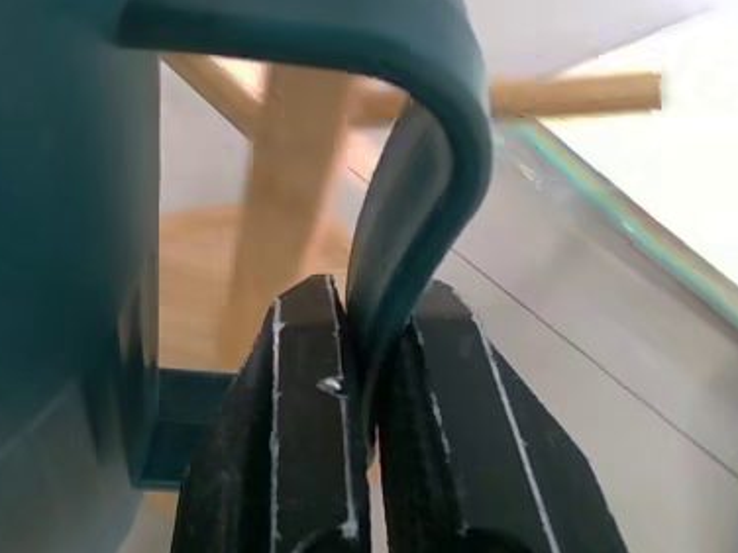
Prompt: Is the separation between the spot at 320,391 and the camera under 4 cm?
Response: nope

Prompt: Let me know the depth of the spot at 413,283. Report lengths in centimetres.
Response: 7.3 cm

Prompt: If you measured straight from the spot at 320,391 to the spot at 413,283 with a ruler, what would you get in centimetres?
Response: 1.3 cm

Prompt: the spot at 530,259 or the spot at 405,367 nearer to camera
Response: the spot at 405,367

Prompt: How far is the spot at 391,320 located from the spot at 267,99 in centimetres?
Response: 9.9 cm

Prompt: From the camera, how far is the spot at 391,320 in centimetres?
Response: 7.6 cm

Prompt: Does the spot at 397,520 appear closer to the camera than the spot at 267,99 in this picture?
Response: yep

Prompt: distance the spot at 405,367 and the spot at 530,259
Report lengths in centimetres.
Response: 25.8 cm

